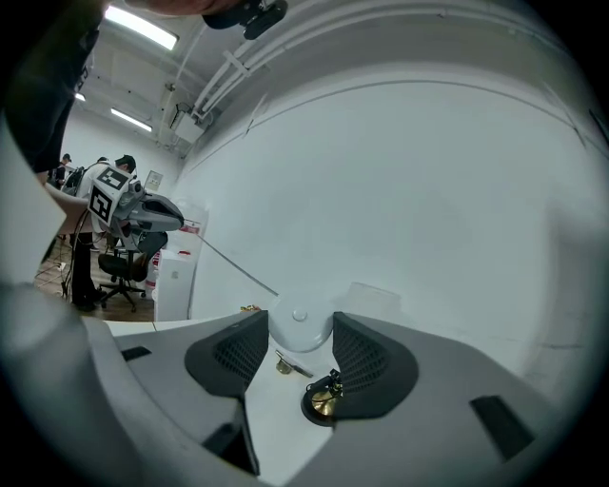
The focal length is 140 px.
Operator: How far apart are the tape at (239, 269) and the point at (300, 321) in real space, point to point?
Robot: ~74.3 centimeters
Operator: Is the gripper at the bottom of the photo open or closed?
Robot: The gripper is open, with a gap between its two jaws.
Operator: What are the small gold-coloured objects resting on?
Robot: They are resting on a white surface.
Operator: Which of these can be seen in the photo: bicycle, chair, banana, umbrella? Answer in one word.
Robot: Chair
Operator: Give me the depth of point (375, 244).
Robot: ~41.7 centimeters
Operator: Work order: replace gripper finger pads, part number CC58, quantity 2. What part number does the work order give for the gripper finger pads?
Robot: The part number for the gripper finger pads is CC58.
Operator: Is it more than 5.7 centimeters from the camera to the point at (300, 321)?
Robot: Yes
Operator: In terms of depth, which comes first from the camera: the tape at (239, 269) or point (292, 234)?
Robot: Point (292, 234)
